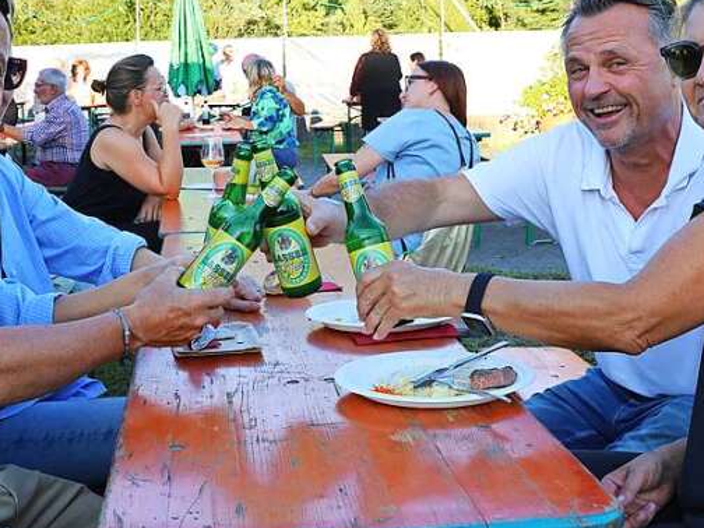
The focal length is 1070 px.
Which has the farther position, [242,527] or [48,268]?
[48,268]

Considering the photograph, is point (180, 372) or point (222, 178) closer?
point (180, 372)

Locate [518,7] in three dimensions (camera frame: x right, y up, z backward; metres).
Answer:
(5.72, 8.87, -37.62)

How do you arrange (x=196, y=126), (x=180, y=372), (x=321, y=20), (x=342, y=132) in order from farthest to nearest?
(x=321, y=20), (x=342, y=132), (x=196, y=126), (x=180, y=372)

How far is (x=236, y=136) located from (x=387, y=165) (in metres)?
4.54

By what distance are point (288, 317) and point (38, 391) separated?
99 cm

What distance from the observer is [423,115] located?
18.9ft

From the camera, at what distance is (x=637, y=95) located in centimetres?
277

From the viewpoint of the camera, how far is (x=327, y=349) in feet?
8.05

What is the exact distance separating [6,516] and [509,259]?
6.86 m

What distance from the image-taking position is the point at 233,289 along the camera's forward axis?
2.54m

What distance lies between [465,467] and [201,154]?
326 inches

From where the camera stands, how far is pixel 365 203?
2.63 metres

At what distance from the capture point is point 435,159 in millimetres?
5669

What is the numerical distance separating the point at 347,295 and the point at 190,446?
132cm

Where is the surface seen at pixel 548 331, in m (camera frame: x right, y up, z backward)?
(0.35, -0.12, -2.01)

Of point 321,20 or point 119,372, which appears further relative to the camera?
point 321,20

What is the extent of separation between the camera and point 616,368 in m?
2.85

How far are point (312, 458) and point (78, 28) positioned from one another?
30.6 meters

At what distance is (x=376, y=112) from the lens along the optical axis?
14020 mm

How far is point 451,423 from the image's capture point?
6.36ft

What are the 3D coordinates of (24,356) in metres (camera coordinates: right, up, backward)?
(-0.58, -0.17, -1.85)

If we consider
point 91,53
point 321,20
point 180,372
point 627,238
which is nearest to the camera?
point 180,372
